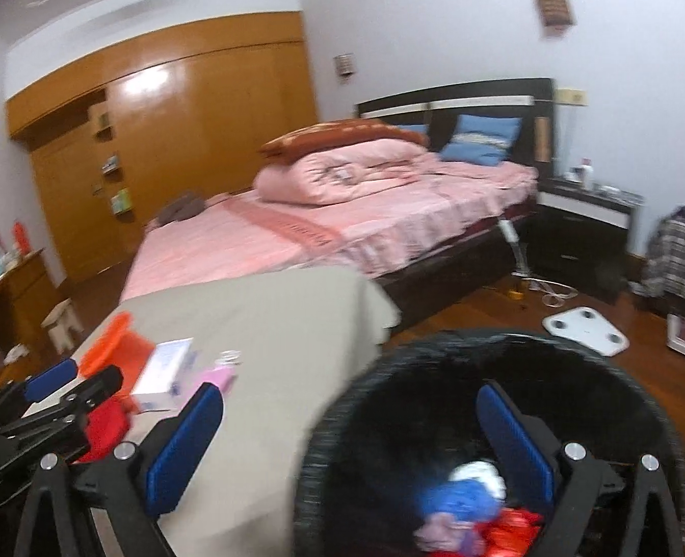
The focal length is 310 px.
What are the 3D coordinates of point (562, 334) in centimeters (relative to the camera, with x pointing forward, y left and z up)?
(93.0, -81.1, -19.4)

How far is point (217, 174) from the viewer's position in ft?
10.004

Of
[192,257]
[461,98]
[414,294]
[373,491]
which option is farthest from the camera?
[461,98]

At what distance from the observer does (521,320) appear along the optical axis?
1085 mm

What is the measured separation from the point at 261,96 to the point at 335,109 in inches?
33.25

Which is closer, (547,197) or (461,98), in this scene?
(547,197)

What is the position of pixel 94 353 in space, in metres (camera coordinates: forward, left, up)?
(0.277, 0.299, -0.083)

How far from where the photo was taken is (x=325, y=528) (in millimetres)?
151

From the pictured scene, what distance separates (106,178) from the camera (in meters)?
2.572

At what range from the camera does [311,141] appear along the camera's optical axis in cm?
116.2

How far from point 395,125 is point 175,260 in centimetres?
202.0

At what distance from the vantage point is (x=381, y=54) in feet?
7.039

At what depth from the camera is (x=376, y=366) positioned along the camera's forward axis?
270mm

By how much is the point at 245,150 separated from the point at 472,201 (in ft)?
8.958

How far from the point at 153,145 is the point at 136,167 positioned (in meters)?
0.279

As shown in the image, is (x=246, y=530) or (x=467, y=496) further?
(x=467, y=496)

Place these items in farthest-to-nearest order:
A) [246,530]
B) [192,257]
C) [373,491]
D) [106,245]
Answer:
[106,245], [192,257], [373,491], [246,530]

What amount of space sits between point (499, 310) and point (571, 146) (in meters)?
1.019

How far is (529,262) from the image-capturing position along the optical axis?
1366 millimetres

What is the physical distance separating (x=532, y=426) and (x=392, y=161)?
143.5 centimetres

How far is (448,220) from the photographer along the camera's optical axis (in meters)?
1.146

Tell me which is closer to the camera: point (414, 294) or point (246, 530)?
point (246, 530)

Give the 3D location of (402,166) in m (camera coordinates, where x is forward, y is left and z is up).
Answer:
(1.432, -0.289, 0.550)
